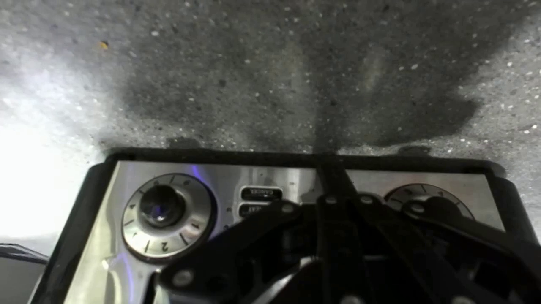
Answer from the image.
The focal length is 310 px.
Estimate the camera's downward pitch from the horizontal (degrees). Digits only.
32
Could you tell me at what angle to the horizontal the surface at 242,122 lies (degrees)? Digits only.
0
